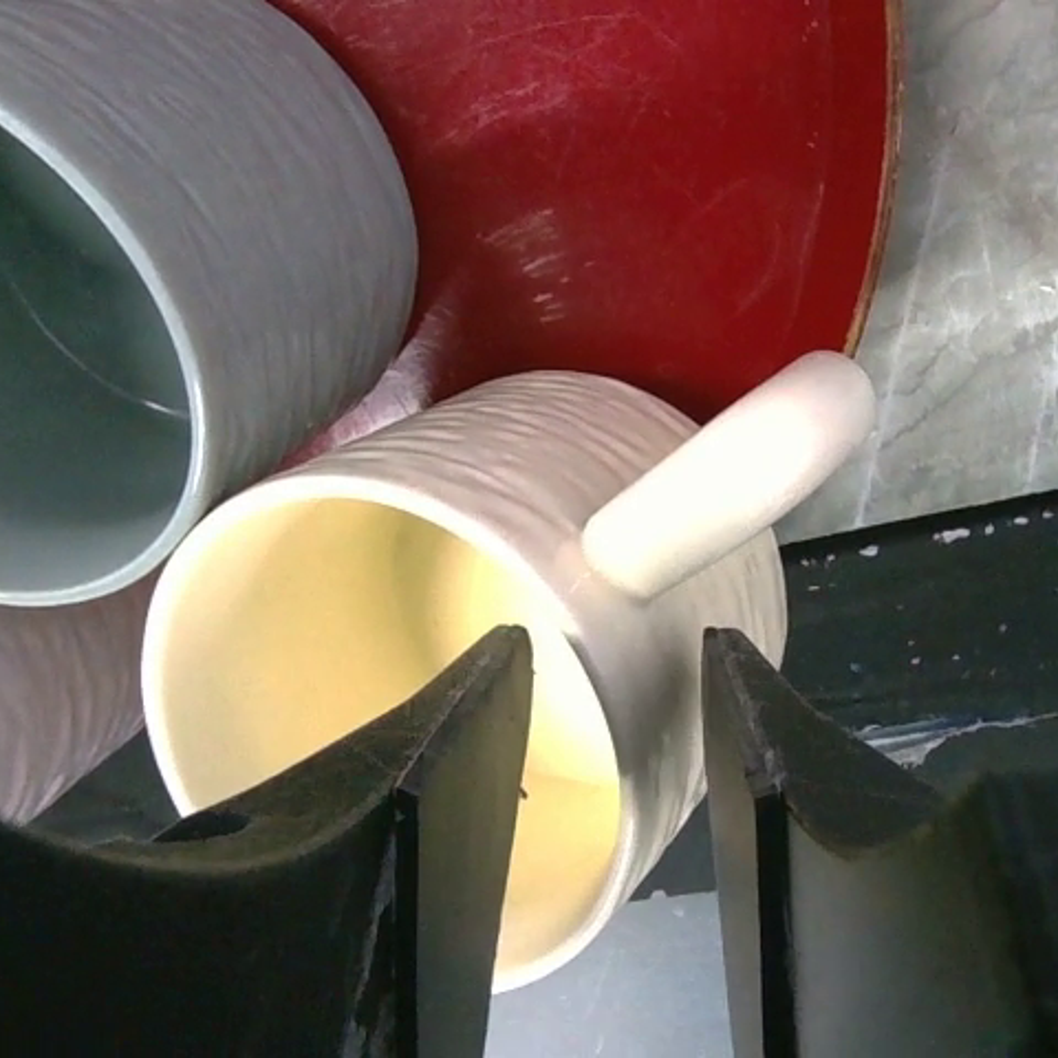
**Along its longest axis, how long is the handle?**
4.9 cm

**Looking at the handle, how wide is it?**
1.7 cm

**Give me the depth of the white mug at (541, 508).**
14.3 cm

